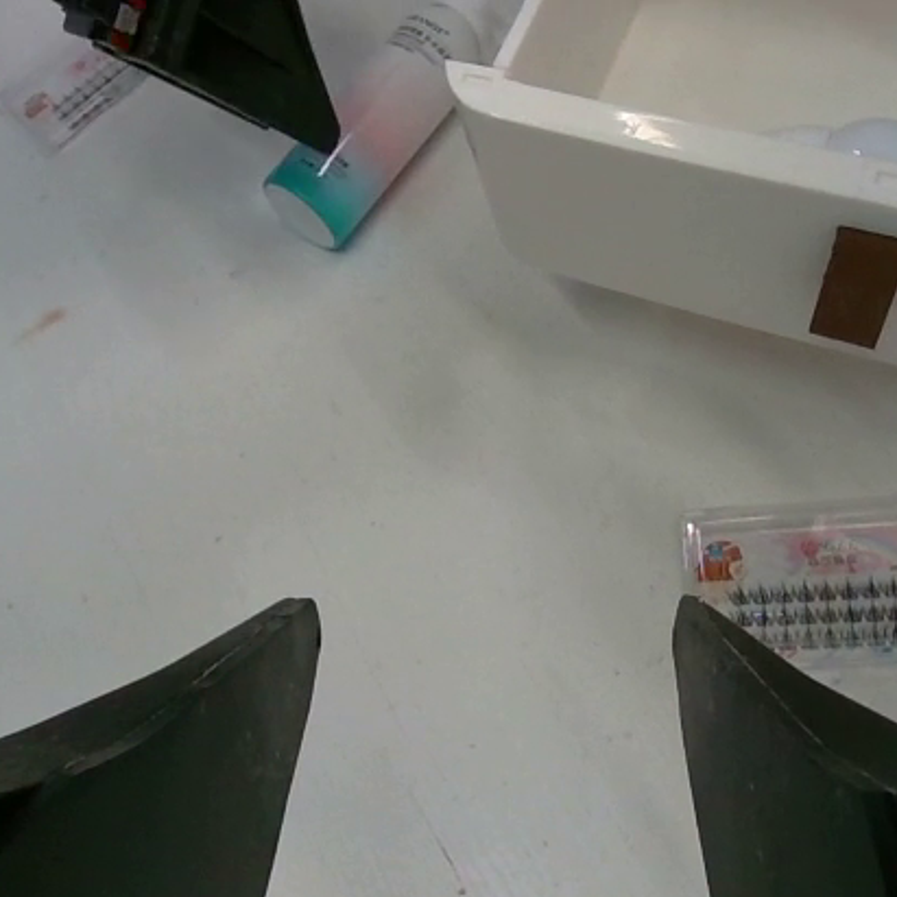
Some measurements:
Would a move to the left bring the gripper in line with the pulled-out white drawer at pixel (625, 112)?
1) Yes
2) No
2

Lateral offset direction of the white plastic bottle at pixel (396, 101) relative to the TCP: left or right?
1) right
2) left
2

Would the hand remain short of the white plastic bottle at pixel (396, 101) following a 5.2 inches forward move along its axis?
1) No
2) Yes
2

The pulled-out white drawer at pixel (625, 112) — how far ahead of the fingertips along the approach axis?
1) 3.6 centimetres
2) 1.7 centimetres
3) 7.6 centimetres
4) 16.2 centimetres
4

